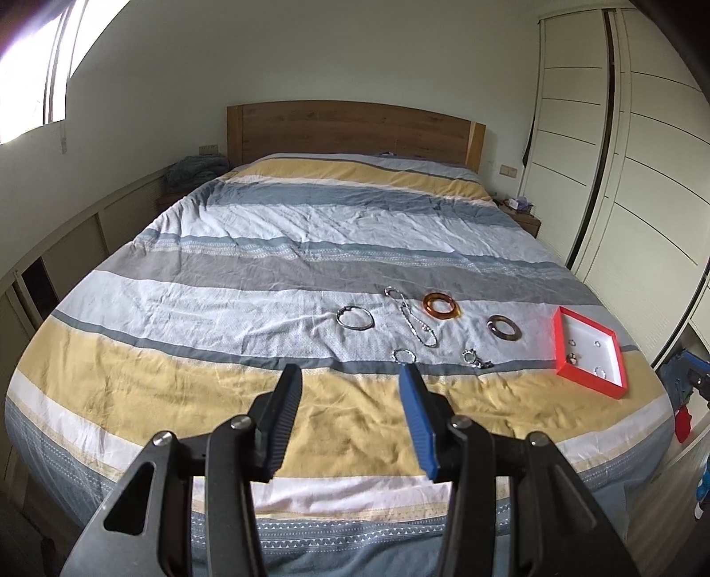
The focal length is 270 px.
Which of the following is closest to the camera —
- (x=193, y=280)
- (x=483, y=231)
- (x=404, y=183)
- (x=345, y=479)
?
(x=345, y=479)

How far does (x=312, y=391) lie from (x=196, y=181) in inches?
68.17

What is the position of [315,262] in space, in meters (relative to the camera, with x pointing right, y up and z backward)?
(-0.090, 0.092, -0.671)

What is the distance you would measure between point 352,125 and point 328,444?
1848 millimetres

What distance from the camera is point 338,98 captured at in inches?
58.87

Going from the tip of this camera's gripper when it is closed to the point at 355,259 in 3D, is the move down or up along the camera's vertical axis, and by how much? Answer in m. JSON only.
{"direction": "up", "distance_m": 0.135}

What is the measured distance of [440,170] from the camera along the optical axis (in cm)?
152.1

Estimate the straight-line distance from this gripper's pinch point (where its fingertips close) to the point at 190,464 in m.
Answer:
0.087

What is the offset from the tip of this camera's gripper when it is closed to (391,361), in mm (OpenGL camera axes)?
(65, -66, -302)

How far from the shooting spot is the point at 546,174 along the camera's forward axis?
4.965 ft

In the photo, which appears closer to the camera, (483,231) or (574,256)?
(483,231)

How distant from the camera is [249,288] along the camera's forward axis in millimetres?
558

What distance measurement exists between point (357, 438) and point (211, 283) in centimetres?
45.4

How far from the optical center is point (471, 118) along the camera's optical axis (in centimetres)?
156.0

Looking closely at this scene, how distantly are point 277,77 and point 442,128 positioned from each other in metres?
1.212

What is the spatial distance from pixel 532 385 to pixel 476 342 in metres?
0.141

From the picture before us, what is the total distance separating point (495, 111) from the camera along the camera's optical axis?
1.503 meters

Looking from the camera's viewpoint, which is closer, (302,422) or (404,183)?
(302,422)

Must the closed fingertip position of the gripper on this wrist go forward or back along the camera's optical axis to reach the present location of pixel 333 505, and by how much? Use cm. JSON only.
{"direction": "forward", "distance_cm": 11.6}

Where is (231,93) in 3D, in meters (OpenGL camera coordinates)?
(-0.850, 1.452, -1.385)

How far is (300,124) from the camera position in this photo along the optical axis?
155.2 cm

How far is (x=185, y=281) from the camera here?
552 mm

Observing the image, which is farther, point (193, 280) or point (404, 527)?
point (193, 280)

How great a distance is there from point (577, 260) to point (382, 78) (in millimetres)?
1786

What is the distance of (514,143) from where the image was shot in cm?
164.8

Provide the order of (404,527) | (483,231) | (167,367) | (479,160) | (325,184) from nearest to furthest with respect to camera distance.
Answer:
(404,527), (167,367), (483,231), (325,184), (479,160)

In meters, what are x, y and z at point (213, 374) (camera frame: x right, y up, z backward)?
(-0.214, -0.117, -0.374)
